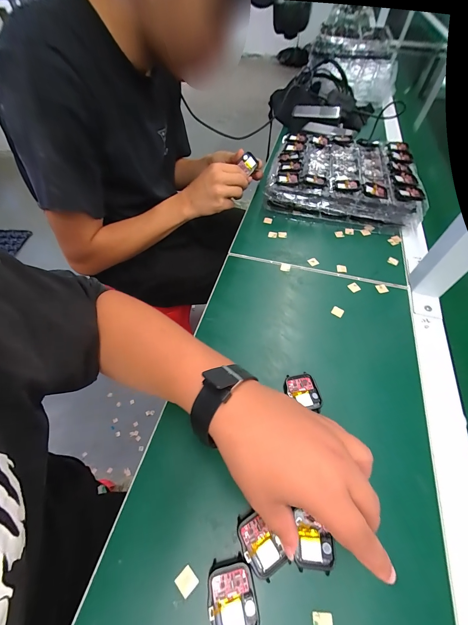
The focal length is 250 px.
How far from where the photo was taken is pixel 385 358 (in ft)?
1.139

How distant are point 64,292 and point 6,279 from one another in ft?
0.161

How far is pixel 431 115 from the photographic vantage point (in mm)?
1674

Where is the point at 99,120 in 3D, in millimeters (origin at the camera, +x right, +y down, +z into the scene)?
(-196, -279, 370)

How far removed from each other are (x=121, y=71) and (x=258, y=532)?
58.8 cm

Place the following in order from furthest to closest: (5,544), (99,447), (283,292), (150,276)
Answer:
(99,447)
(150,276)
(283,292)
(5,544)

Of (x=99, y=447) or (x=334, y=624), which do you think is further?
(x=99, y=447)

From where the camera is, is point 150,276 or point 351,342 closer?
point 351,342

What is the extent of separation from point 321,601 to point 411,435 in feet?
0.594

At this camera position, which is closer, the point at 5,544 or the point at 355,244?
the point at 5,544

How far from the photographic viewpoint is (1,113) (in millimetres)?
353

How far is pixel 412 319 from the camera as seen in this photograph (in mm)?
372

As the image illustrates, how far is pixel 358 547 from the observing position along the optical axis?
17.2cm

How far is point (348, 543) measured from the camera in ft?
0.563

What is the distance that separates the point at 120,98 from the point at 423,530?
2.418 feet

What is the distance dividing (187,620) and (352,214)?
0.582 metres

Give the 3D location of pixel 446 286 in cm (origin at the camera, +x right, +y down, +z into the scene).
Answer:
(30.9, -3.8, 37.1)

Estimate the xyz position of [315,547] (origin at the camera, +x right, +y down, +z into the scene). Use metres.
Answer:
(0.072, 0.208, 0.226)

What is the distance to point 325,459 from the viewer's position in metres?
0.179

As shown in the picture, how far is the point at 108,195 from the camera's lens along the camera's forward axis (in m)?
0.490

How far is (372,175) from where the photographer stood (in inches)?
20.04

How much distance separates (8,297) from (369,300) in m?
0.429

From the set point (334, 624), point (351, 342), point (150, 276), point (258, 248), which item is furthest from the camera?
point (150, 276)
